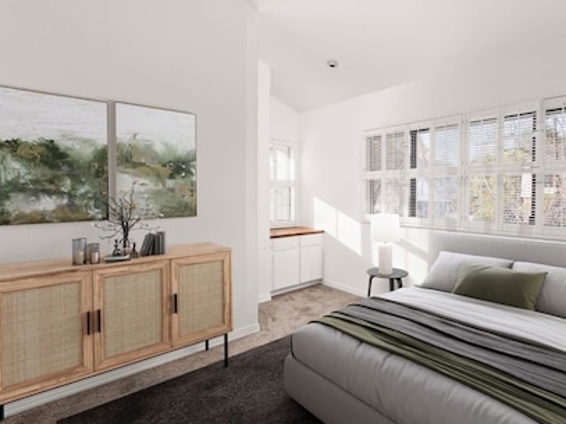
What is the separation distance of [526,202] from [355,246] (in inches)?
85.9

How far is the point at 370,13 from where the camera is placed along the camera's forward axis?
307 centimetres

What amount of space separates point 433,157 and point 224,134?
222cm

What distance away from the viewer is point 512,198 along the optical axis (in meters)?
3.05

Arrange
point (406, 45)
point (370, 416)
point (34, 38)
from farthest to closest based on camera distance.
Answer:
point (406, 45) → point (34, 38) → point (370, 416)

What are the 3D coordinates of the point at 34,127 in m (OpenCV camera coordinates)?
(-1.60, -0.56, 2.58)

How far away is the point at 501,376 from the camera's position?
5.03 ft

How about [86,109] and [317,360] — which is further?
[86,109]

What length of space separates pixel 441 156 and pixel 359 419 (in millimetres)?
2805

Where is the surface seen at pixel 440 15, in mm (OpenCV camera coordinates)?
(1353, -1678, 2830)

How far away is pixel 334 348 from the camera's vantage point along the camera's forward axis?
2075 mm

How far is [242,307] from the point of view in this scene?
11.9 feet

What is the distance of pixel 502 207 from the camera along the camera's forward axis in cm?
313

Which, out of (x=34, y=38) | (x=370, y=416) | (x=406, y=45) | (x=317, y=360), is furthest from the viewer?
(x=406, y=45)

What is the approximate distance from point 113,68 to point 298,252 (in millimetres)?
3007

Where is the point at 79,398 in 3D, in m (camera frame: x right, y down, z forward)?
(-1.36, 1.27, 2.73)

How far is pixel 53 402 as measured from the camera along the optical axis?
2698 mm

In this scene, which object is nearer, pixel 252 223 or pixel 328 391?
pixel 328 391

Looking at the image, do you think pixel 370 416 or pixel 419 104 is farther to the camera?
pixel 419 104

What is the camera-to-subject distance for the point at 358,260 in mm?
4644

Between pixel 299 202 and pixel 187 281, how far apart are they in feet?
10.0

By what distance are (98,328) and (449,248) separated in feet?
9.81

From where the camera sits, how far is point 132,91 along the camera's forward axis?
9.76 feet
